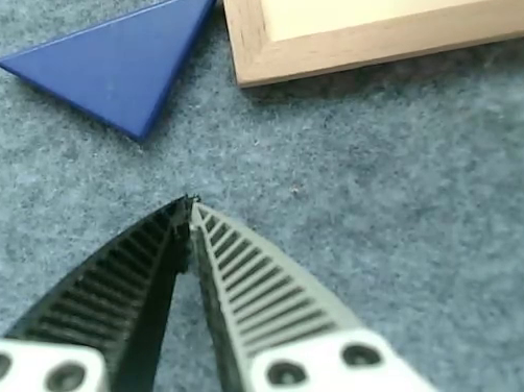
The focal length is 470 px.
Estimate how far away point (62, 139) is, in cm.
13.9
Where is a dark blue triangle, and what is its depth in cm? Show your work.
Position in the image: (115, 68)
Edges: (106, 22), (146, 135)
Size in pixels = √((146 − 106)² + (135 − 22)²) = 120 px
Physical size ≈ 3.3 cm
Depth = focal length × physical size ÷ size in pixels = 470 × 3.3 ÷ 120 = 12.9 cm
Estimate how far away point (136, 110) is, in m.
0.13
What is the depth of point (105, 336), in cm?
8.2
